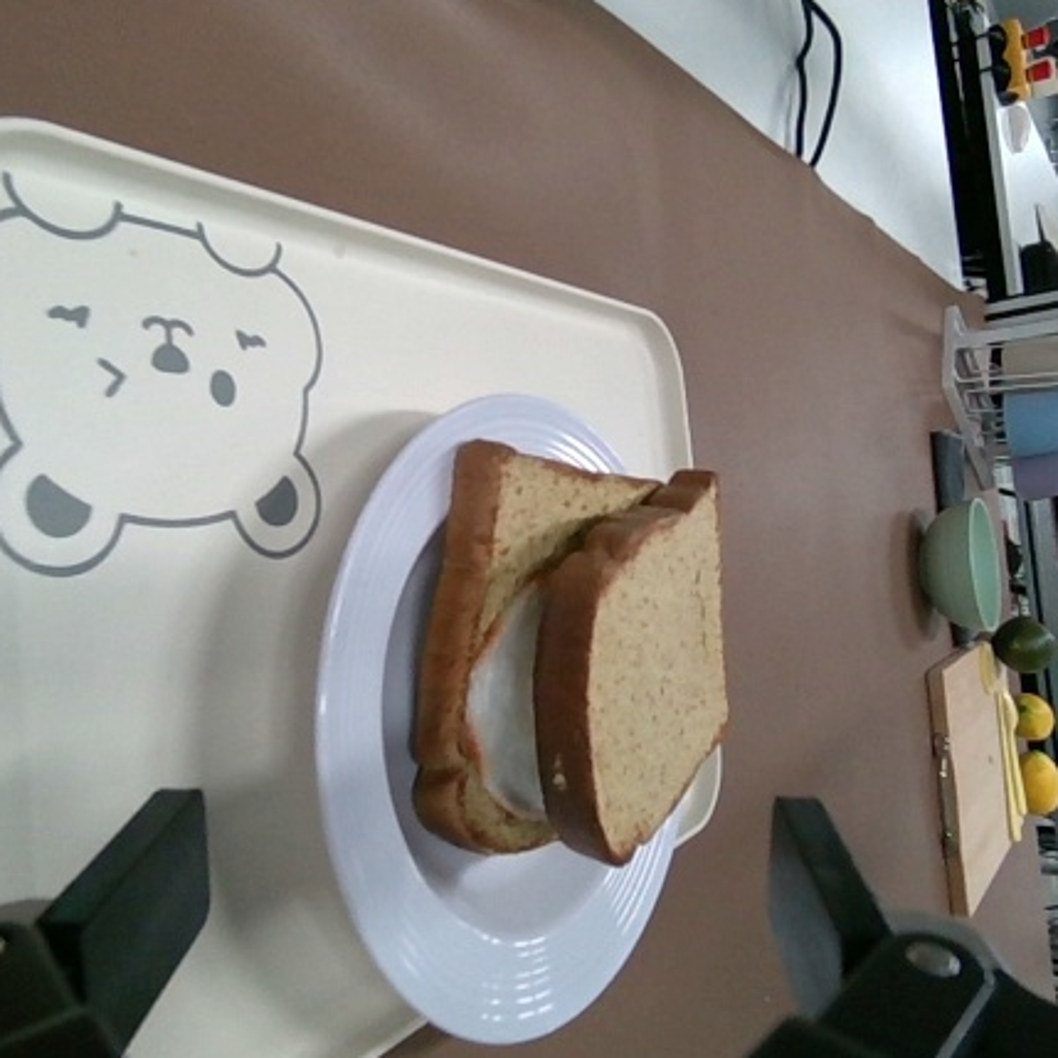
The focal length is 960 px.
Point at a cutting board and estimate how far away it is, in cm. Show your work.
Position in the image: (965, 711)
Endpoints: (959, 649), (983, 894)
Apparent size = sqrt((983 - 959)^2 + (894 - 649)^2) = 246 px
Actual size: about 25.3 cm
Distance from the camera = focal length * actual size / apparent size = 960 * 25.3 / 246 = 98.7 cm
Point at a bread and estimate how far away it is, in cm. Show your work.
Position in the image: (630, 662)
Endpoints: (631, 509), (631, 857)
Apparent size = 857 - 509 = 348 px
Actual size: about 11.7 cm
Distance from the camera = focal length * actual size / apparent size = 960 * 11.7 / 348 = 32.3 cm
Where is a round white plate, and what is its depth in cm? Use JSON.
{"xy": [499, 945], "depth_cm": 32.3}
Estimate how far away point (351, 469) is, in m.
0.326
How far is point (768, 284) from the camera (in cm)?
69.4
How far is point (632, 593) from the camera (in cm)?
31.5
